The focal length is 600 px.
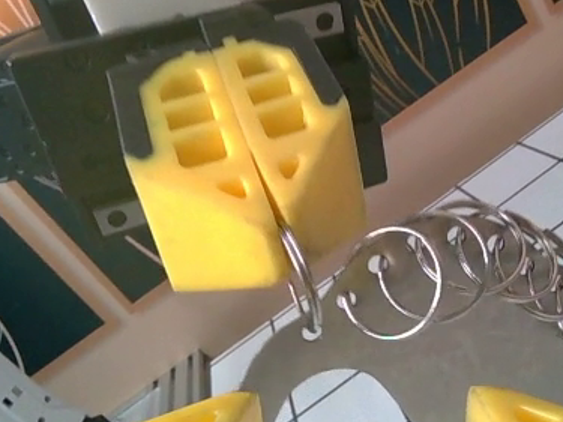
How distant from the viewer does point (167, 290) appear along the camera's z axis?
817mm

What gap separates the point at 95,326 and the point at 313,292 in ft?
2.481

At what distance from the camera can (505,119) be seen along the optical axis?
31.83 inches

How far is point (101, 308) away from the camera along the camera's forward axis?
2.670ft

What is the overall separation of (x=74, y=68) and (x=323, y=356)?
104mm

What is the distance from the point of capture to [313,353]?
12.4 centimetres

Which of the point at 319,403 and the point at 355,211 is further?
the point at 319,403

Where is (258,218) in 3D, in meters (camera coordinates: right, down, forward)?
(-0.004, 0.001, 0.116)

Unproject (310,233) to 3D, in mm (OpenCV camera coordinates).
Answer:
(6, 5, 122)

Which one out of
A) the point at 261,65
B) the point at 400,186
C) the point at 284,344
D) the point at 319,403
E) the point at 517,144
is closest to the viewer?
the point at 284,344

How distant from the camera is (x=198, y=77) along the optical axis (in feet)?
0.489

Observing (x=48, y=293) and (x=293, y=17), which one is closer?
(x=293, y=17)

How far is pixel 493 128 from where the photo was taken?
0.810m

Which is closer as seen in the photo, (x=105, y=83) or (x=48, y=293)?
(x=105, y=83)

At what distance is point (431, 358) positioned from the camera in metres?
0.129

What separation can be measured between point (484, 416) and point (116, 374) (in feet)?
2.727

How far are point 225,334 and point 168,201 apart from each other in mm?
743

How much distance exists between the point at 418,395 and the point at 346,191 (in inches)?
1.89

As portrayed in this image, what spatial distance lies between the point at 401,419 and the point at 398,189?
1.270 ft

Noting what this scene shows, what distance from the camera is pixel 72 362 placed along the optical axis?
83.1cm

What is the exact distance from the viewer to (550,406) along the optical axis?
0.078 metres

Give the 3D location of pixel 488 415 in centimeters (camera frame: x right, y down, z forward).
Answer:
(2.8, 2.7, 7.7)

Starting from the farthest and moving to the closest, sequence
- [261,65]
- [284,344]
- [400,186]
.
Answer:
1. [400,186]
2. [261,65]
3. [284,344]
